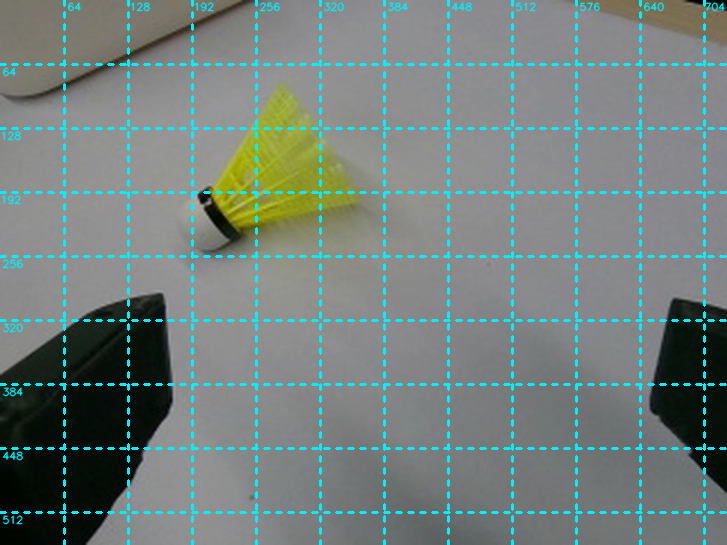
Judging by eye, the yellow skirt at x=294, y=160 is 0.210 m from the camera.
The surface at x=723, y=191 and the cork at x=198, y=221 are 0.243 m apart.
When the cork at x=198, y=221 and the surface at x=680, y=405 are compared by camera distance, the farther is the cork at x=198, y=221.
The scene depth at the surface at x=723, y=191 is 0.231 m.
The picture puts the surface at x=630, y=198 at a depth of 0.234 m.
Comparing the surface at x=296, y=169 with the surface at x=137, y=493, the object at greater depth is the surface at x=296, y=169.
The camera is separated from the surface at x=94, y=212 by 0.263 m.
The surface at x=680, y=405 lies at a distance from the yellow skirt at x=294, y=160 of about 0.171 m.
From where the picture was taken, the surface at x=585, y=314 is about 0.197 m away.
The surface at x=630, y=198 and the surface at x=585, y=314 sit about 0.074 m from each other.
